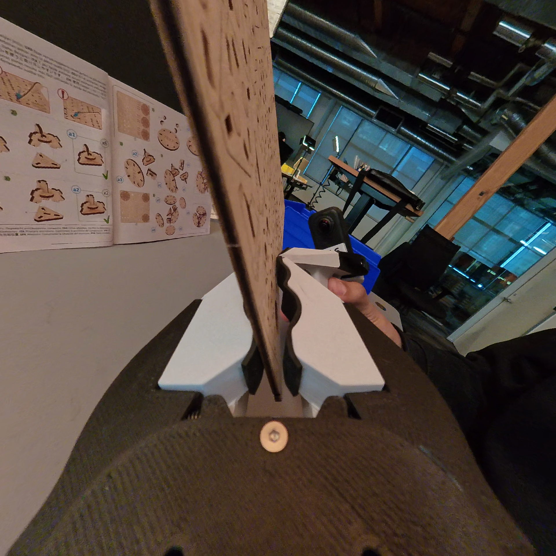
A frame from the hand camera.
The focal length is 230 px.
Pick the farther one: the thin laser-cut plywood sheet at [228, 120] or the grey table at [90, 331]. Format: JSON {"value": "grey table"}
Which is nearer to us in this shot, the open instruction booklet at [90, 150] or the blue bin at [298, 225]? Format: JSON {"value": "open instruction booklet"}
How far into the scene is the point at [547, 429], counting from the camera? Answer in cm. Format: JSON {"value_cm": 23.6}
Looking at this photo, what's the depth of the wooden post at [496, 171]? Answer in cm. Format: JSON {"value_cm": 224.2}
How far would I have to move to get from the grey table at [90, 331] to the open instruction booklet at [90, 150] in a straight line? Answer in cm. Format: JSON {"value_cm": 17.8}
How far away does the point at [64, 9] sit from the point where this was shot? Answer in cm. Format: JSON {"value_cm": 20.3}
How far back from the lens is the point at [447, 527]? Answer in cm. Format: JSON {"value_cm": 3.9}
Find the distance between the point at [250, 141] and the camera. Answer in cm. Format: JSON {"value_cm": 7.1}
